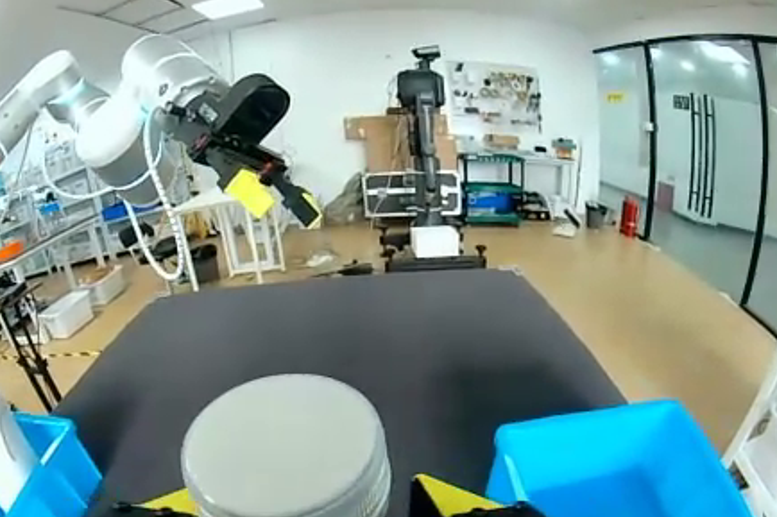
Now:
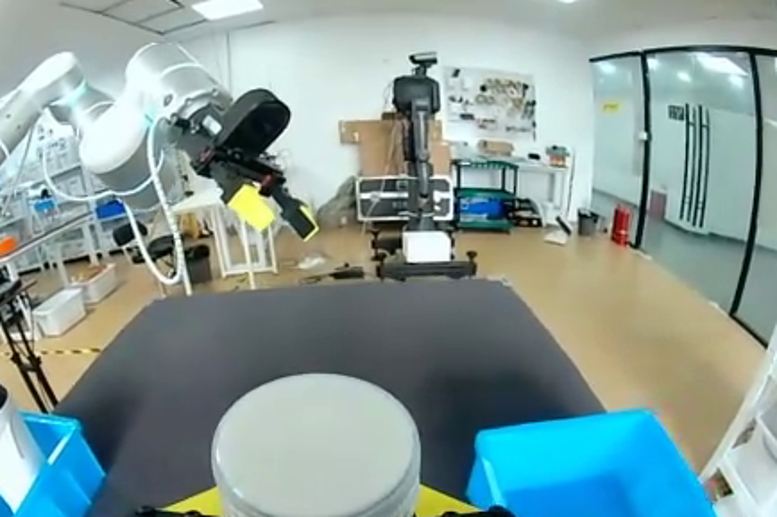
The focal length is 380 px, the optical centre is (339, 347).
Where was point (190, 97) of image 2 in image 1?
[186, 85]
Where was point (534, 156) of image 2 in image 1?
[540, 149]
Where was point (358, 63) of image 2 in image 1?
[361, 60]
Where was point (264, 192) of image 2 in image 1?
[264, 180]
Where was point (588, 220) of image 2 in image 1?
[596, 213]
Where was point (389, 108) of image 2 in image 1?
[394, 103]
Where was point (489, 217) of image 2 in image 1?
[497, 211]
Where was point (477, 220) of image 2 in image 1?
[485, 215]
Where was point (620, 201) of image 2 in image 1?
[627, 193]
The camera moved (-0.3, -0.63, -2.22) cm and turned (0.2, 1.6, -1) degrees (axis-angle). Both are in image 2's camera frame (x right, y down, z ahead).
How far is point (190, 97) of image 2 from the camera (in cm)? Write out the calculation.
Same point in image 1: (186, 85)
Lens distortion: too large to triangulate
Depth: about 33.9 cm
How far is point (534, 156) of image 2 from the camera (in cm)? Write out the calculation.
Same point in image 1: (540, 149)
Lens distortion: too large to triangulate
Depth: about 366.9 cm
